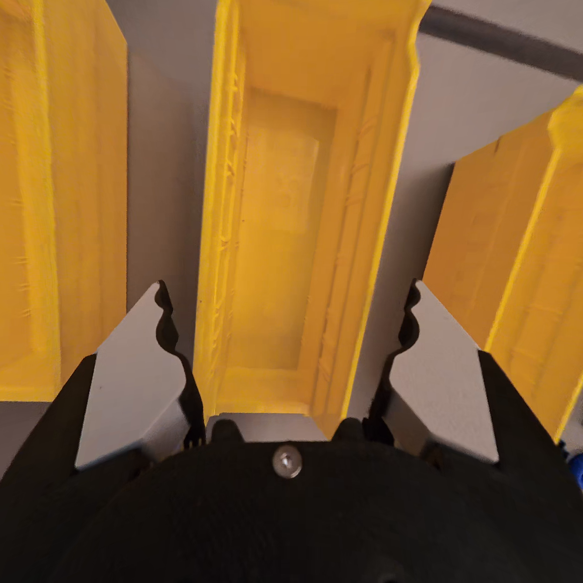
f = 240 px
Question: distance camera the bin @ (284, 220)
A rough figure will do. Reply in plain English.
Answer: Roughly 24 cm.

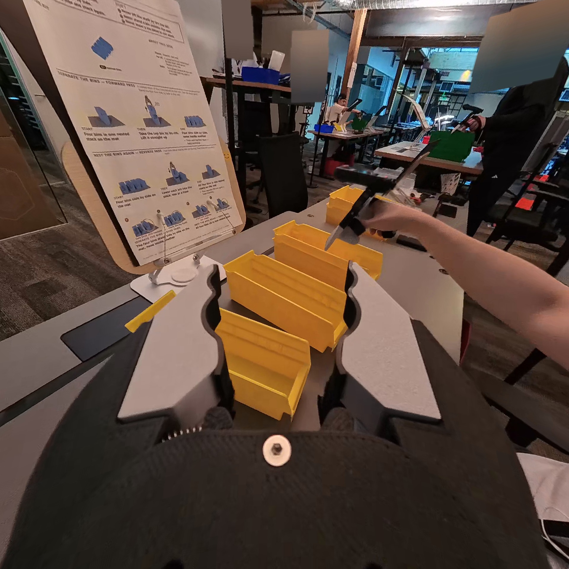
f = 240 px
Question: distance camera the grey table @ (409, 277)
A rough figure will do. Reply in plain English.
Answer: Roughly 78 cm.

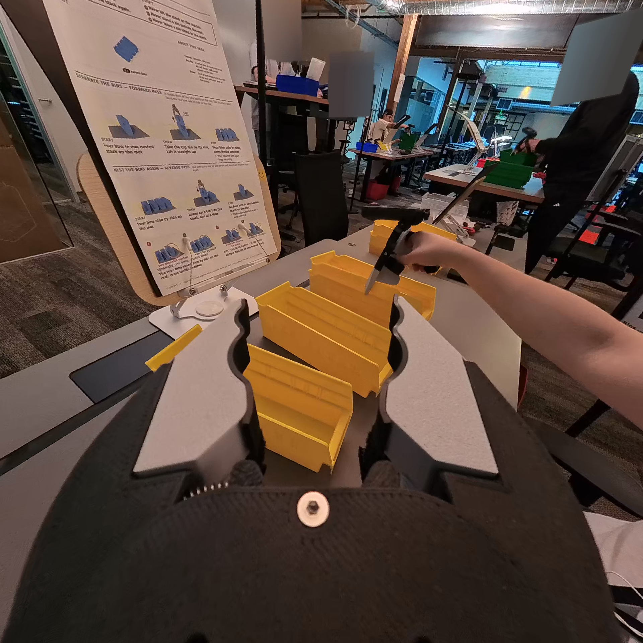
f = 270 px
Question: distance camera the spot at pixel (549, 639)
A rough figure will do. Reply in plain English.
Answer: Roughly 4 cm.

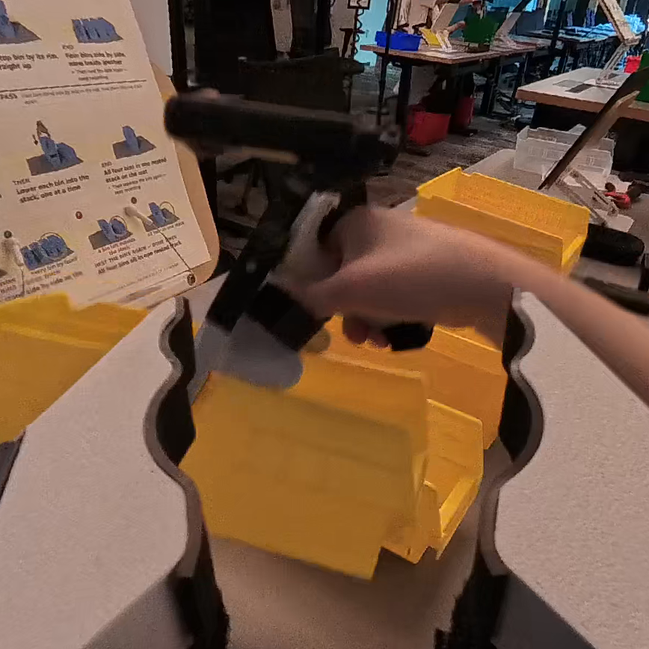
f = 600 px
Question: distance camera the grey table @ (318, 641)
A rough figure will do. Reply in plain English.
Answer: Roughly 44 cm.

